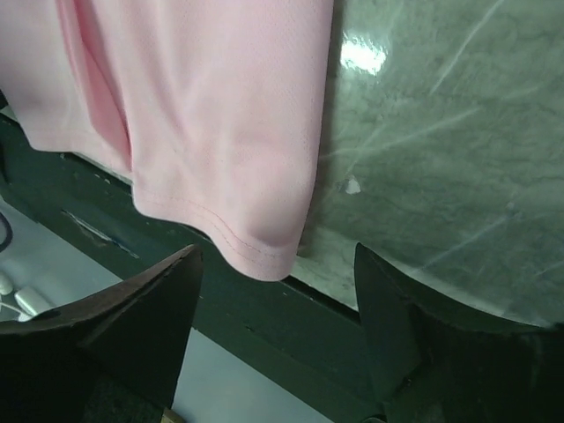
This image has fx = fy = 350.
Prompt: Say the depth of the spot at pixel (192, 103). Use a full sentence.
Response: Looking through the camera, the spot at pixel (192, 103) is about 17.0 cm away.

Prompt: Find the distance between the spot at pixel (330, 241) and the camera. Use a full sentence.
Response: The spot at pixel (330, 241) lies at roughly 16.9 cm from the camera.

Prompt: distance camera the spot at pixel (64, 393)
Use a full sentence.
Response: The spot at pixel (64, 393) sits 6.2 cm from the camera.

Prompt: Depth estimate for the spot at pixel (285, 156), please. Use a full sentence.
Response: From the viewpoint of this photo, the spot at pixel (285, 156) is 14.7 cm away.

